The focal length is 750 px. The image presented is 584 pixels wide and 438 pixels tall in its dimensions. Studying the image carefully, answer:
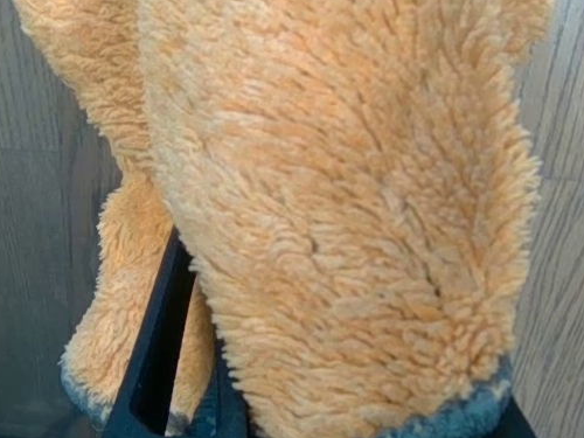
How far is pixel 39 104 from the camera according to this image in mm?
403

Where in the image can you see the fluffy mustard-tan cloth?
[320, 99]

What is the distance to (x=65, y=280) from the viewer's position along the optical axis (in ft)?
1.477

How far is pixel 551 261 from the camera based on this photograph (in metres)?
0.455

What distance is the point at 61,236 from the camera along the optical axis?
1.435 ft

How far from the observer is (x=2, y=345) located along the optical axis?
467 millimetres

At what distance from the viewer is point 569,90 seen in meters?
0.414

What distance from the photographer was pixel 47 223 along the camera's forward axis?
0.434 metres

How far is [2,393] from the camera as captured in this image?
1.582 ft
